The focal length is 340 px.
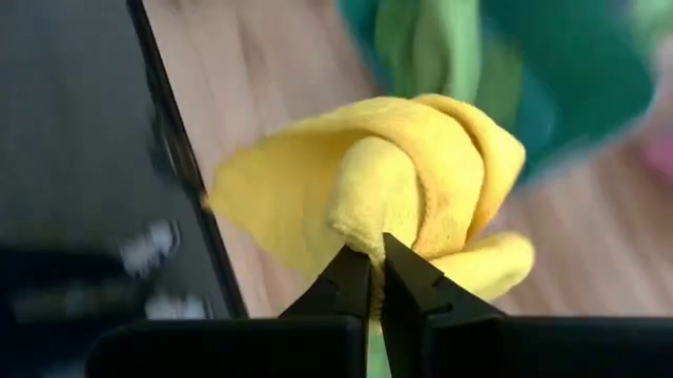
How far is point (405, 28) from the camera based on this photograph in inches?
13.16

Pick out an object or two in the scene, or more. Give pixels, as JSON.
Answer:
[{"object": "yellow towel", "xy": [405, 184]}]

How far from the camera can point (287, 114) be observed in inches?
16.54

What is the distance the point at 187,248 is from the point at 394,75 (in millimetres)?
316

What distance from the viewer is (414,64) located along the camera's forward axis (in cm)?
32.0

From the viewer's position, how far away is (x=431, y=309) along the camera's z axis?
62mm

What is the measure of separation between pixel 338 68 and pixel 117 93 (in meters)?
0.29

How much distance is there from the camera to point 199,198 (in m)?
0.42

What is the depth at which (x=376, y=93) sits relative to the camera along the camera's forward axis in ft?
1.34

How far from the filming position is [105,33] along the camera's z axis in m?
0.46

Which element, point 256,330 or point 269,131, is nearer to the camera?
point 256,330

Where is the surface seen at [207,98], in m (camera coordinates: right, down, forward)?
(-0.173, -0.118, 0.434)

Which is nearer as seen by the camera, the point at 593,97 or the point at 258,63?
the point at 593,97

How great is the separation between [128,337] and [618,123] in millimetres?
345

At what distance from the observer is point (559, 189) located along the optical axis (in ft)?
1.23

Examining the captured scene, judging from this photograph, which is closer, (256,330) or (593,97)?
(256,330)

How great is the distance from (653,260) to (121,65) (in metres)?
0.68

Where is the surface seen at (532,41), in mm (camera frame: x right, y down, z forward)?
(206, -163, 368)
